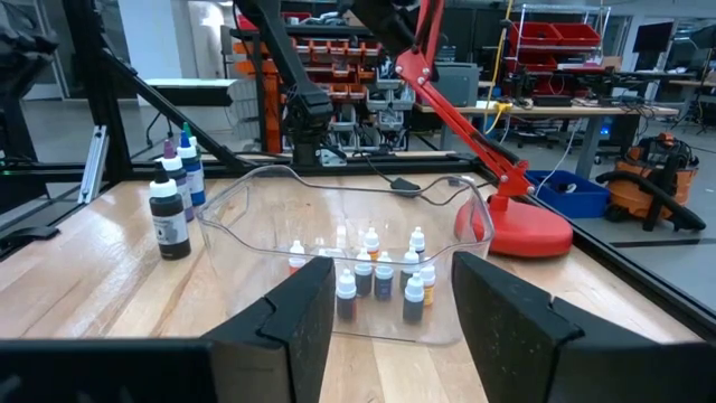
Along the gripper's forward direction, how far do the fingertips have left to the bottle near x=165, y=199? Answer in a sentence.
Only counting the approach direction, the bottle near x=165, y=199 is forward of the fingertip plane by 29.6 cm.
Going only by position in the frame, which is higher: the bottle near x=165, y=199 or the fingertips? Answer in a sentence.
The bottle near x=165, y=199 is higher in the frame.
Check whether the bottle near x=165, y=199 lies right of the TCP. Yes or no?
No
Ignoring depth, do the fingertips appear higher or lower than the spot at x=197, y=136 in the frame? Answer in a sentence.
In the frame, the fingertips appear lower than the spot at x=197, y=136.
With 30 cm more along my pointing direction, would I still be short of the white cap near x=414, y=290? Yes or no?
No
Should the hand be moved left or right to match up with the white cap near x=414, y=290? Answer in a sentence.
Relative to the gripper, the white cap near x=414, y=290 is on the right.
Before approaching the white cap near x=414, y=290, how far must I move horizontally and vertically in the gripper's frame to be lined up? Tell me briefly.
It's 3.4 cm to the right and 11.2 cm down.
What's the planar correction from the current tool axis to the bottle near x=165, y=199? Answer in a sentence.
The gripper should go 23.7 cm to the left and 8.7 cm down.
